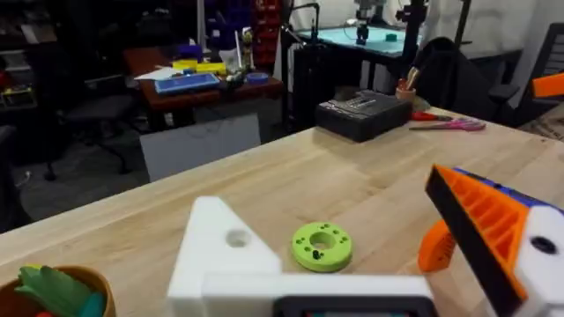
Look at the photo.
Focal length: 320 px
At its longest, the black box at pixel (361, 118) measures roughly 10 inches.
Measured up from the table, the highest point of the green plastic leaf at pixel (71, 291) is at 4 inches.
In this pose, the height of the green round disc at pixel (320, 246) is 1 inch.
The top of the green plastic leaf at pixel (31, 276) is 5 inches above the table.
